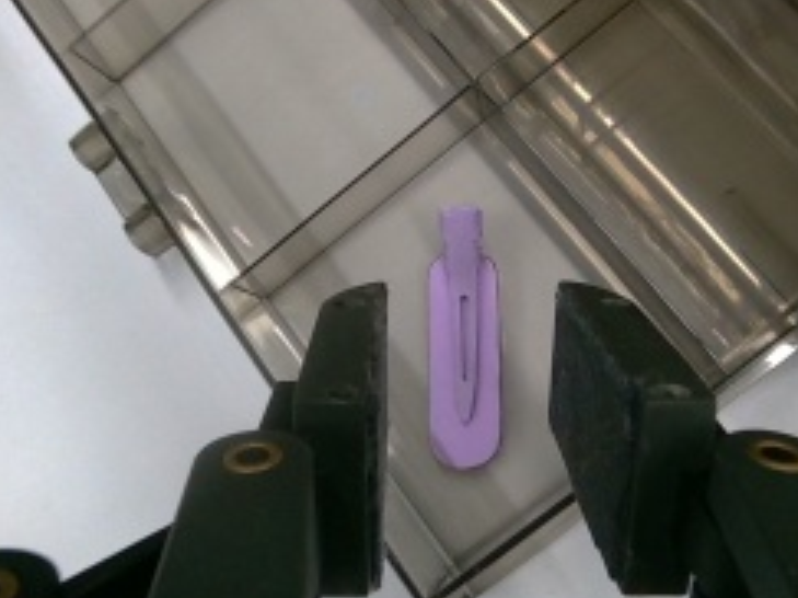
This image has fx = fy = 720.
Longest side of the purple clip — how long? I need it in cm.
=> around 5.3 centimeters
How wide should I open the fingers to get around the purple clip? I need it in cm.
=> around 1.4 centimeters
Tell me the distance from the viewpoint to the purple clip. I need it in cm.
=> around 14.9 centimeters
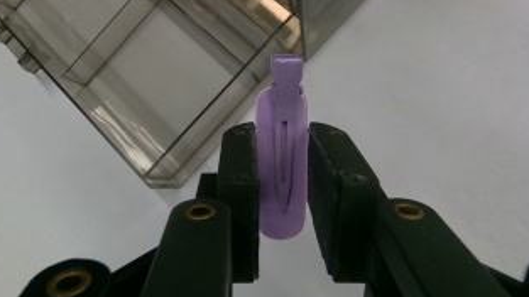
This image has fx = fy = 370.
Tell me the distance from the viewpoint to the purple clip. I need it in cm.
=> around 8.7 centimeters
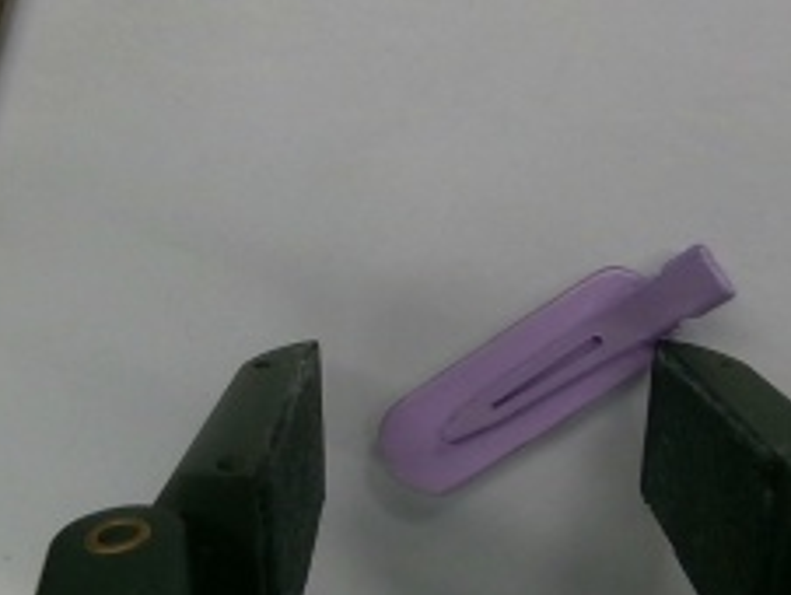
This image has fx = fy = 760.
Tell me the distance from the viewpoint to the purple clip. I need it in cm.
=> around 10.6 centimeters
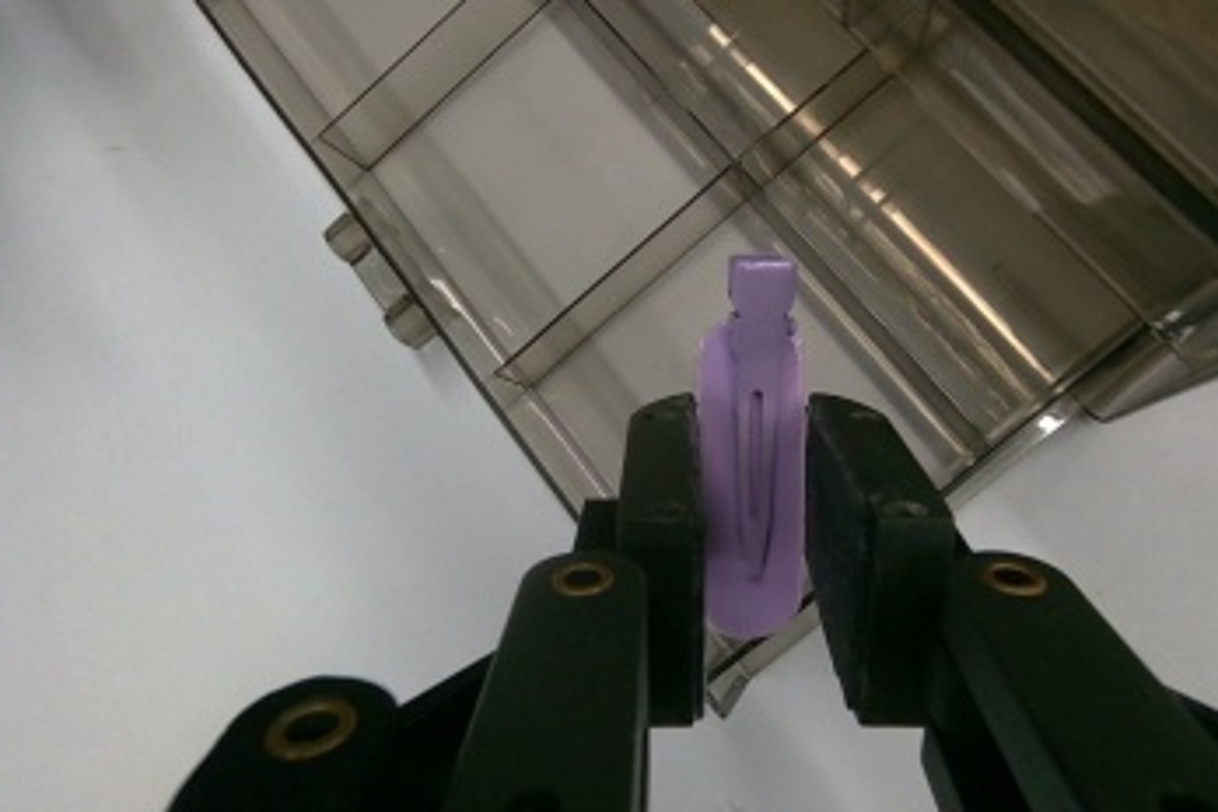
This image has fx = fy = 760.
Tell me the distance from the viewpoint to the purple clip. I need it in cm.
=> around 8.7 centimeters
